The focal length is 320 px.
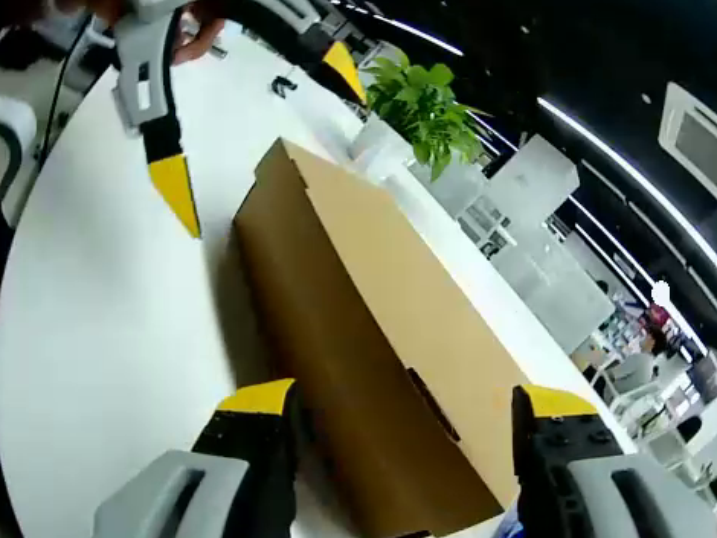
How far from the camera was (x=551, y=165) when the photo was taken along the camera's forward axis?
4878 mm

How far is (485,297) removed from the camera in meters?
0.706

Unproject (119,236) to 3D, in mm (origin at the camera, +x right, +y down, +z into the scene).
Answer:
(-175, -19, 185)

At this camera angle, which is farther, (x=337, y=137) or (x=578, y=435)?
(x=337, y=137)

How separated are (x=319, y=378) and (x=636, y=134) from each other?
386.2 centimetres

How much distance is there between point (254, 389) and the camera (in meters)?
0.102

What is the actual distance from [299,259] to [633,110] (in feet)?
11.677

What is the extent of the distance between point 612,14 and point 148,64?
2.909 meters

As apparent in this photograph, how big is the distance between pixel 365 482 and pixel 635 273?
585.1cm

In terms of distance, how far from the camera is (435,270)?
26.5cm

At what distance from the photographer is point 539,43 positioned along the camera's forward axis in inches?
95.68

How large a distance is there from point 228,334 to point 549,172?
6170 mm

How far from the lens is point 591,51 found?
1843 millimetres

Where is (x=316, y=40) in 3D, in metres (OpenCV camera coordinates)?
(-0.028, -0.129, 0.148)

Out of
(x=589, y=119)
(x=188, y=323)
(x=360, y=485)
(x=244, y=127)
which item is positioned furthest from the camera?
(x=589, y=119)

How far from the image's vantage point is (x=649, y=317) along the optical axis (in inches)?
85.91

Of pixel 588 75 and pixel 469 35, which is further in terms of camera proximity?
pixel 469 35

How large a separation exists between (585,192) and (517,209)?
4.412ft

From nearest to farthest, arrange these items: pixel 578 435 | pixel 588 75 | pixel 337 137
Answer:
1. pixel 578 435
2. pixel 337 137
3. pixel 588 75

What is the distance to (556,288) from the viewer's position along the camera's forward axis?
3.327 feet

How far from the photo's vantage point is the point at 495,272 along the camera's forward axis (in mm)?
1020

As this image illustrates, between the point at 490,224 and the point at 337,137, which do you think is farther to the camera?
the point at 490,224

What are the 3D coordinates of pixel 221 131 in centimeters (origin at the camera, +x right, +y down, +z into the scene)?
(-20.2, -19.1, 40.3)
